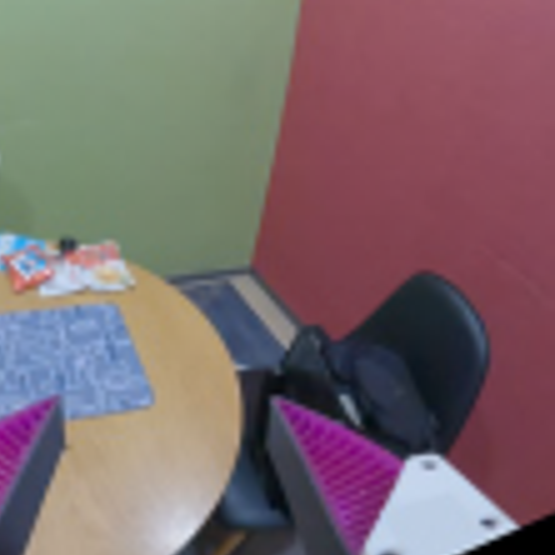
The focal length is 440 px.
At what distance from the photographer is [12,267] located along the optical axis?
2.379 feet

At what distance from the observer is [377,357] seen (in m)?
0.889

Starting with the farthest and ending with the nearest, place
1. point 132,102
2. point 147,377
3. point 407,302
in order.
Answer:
1. point 132,102
2. point 407,302
3. point 147,377

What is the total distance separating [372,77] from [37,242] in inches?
49.21

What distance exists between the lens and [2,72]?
3.700 ft

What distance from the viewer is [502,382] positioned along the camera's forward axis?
1226 millimetres

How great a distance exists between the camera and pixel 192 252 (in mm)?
2053

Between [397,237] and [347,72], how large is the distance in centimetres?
64.2

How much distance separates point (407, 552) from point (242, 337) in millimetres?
1937

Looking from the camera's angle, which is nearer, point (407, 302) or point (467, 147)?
point (407, 302)

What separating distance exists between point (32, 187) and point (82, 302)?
3.151 ft

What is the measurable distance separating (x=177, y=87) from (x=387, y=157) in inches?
32.84

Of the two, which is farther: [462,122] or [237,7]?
[237,7]

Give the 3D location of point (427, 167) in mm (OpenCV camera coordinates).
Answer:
(514, -345, 1363)

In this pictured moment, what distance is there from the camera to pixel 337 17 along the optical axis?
4.911 ft

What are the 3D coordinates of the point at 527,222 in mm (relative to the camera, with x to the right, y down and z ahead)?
(744, -135, 1104)

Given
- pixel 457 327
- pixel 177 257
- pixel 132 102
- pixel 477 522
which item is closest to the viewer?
pixel 477 522

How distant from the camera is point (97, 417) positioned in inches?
21.78

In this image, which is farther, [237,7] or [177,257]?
[177,257]

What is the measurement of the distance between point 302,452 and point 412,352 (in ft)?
3.042

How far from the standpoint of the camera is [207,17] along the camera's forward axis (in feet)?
4.732

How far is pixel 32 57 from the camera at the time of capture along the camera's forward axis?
1.162 metres

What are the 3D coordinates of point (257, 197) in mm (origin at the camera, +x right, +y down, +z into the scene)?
(-89, -382, 2082)
